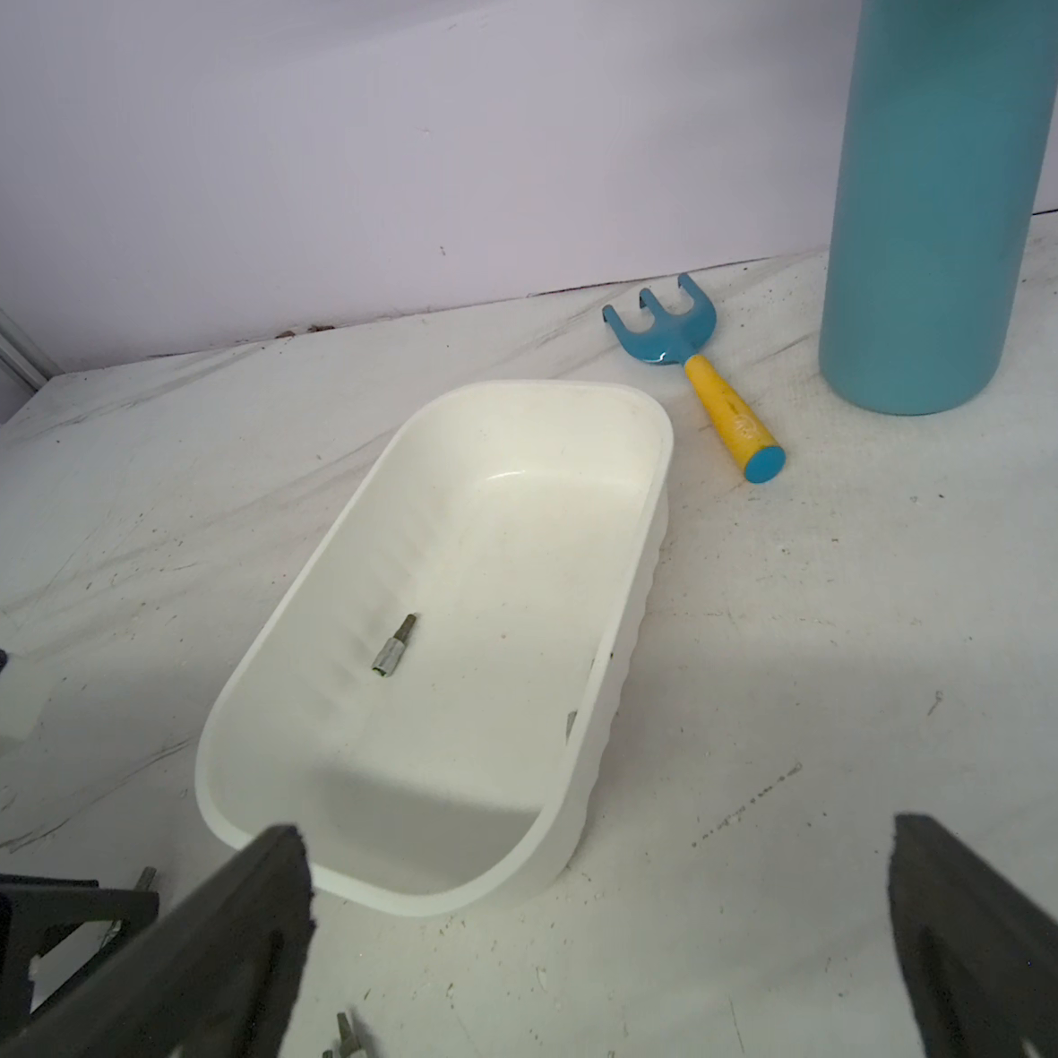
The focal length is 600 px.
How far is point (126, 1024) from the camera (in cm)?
6.1
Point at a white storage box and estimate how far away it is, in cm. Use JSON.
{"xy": [498, 529], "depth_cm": 37.0}
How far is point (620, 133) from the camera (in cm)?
43.9
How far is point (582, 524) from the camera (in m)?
0.36
